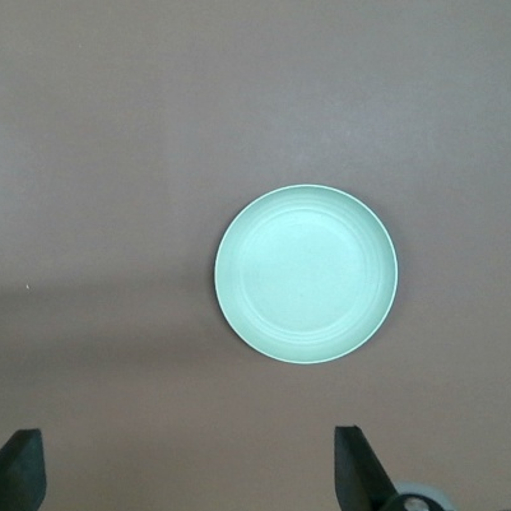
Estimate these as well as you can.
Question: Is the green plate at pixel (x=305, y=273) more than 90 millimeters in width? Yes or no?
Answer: Yes.

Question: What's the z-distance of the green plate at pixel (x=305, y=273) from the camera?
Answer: About 63.2 centimeters.

